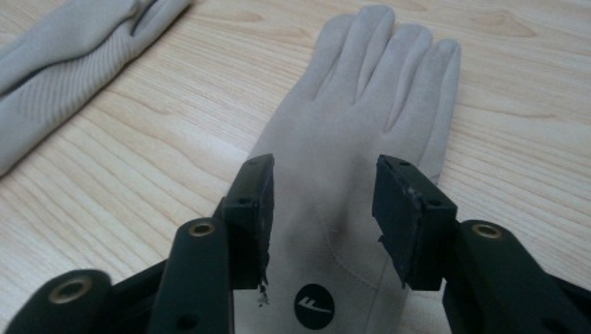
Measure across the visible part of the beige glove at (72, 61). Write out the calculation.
Real size: about 4.7 cm
Edge pixels: (40, 24), (97, 89)
Size in the image = sqrt((97 - 40)^2 + (89 - 24)^2) = 86 px
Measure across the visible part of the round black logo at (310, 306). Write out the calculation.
Real size: about 1.2 cm
Edge pixels: (294, 306), (333, 306)
Size in the image = 333 - 294 = 39 px
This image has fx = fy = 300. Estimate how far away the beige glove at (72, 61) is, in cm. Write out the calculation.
Depth = focal length * real size / size in the image = 300 * 4.7 / 86 = 16.4 cm
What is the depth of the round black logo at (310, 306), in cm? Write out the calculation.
Depth = focal length * real size / size in the image = 300 * 1.2 / 39 = 9.2 cm
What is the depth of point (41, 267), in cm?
13.3
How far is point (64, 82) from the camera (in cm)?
17.6
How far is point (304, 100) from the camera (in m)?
0.157
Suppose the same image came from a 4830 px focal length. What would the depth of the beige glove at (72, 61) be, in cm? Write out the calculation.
Depth = focal length * real size / size in the image = 4830 * 4.7 / 86 = 264.0 cm
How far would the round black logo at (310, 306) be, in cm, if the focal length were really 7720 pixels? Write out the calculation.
Depth = focal length * real size / size in the image = 7720 * 1.2 / 39 = 237.5 cm
